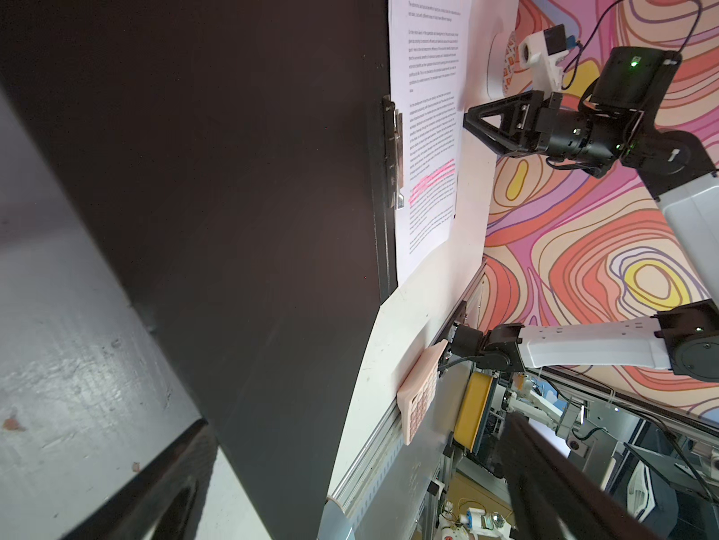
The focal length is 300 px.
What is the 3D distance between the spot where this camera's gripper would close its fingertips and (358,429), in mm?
320

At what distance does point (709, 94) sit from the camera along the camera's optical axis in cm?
53.6

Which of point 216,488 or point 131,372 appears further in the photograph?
point 216,488

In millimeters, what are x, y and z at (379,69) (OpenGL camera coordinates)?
(16, 153, -245)

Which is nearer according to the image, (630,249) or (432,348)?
(432,348)

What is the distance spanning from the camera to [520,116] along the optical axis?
397mm

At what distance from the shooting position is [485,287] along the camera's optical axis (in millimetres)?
907

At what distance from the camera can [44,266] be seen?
0.111m

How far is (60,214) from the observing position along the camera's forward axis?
0.365 feet

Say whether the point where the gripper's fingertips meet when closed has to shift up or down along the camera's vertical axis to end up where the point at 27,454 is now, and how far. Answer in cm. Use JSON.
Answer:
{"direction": "down", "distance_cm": 2.0}

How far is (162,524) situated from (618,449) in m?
1.036

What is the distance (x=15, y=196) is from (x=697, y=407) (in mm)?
1147

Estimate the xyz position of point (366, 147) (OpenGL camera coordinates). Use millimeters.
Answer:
(5, 96, -253)

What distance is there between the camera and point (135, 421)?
0.152 meters

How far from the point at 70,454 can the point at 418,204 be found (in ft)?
1.169

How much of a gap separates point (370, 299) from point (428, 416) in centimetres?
46.4

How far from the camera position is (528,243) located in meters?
0.791

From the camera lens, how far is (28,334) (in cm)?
11.2

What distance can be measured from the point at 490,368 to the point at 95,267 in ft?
2.022

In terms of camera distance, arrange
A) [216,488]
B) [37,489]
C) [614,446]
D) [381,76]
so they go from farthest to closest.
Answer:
[614,446]
[381,76]
[216,488]
[37,489]

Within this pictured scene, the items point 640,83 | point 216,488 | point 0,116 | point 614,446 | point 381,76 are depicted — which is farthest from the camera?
point 614,446

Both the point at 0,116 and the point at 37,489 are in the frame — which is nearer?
the point at 0,116

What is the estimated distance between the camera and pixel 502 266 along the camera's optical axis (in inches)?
33.62

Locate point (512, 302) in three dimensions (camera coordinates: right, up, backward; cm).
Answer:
(43.8, -8.6, -87.7)

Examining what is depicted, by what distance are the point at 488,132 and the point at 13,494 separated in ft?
1.673

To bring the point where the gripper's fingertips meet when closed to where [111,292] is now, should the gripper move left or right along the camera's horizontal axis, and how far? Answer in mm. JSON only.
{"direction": "left", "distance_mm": 107}

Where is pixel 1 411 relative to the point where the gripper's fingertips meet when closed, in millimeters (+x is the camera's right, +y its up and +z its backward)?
(-131, 0, -16)
